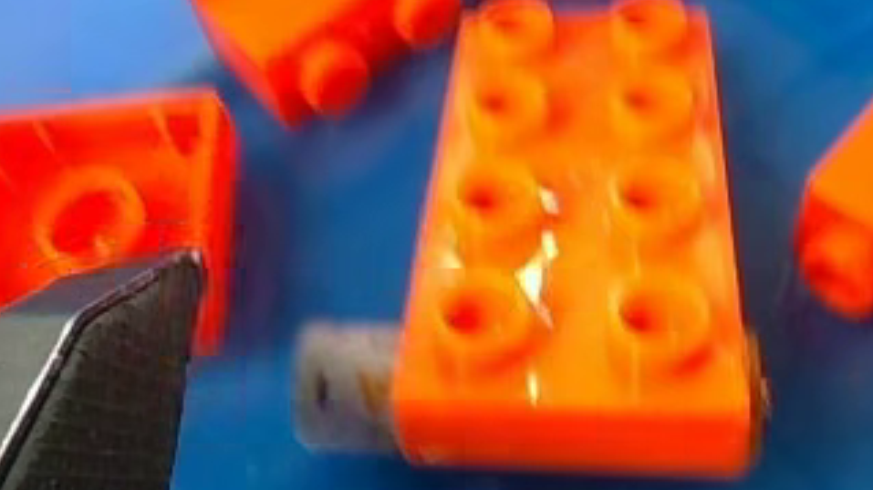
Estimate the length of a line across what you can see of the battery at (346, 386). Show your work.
Real span: about 1.4 cm
Edge pixels: (346, 324), (346, 453)
Span in the image = 453 - 324 = 129 px
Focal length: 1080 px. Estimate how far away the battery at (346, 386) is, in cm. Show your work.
Distance = focal length * real span / span in the image = 1080 * 1.4 / 129 = 11.7 cm
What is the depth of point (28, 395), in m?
0.07
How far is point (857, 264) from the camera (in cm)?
11.4
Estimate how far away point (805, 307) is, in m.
0.12
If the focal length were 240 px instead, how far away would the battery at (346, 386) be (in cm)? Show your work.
Distance = focal length * real span / span in the image = 240 * 1.4 / 129 = 2.6 cm
